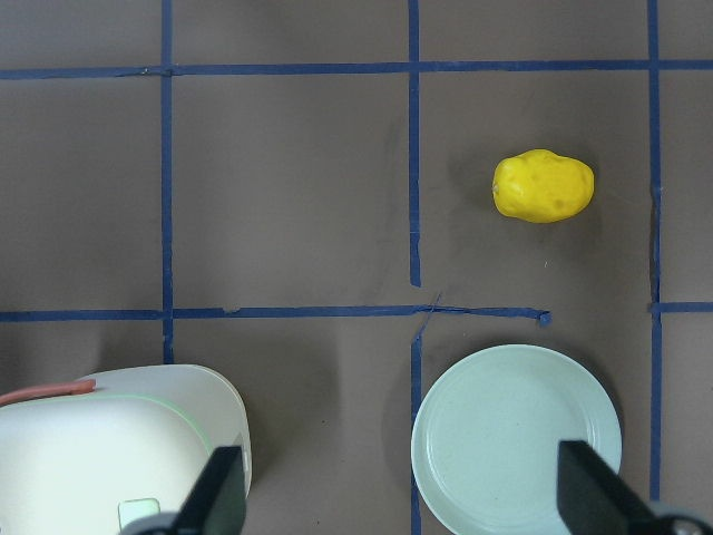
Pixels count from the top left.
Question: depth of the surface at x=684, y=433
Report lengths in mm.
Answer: The depth is 508 mm.

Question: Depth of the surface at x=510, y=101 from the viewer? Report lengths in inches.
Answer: 19.8 in or so.

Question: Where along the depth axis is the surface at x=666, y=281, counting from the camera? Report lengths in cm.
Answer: It's 50.5 cm away.

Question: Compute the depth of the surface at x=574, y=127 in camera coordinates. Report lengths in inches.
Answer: I'd estimate 19.8 in.

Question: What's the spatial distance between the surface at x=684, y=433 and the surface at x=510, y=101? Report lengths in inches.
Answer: Roughly 14.6 in in a straight line.

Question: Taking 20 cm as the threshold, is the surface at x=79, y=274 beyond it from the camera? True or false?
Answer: true

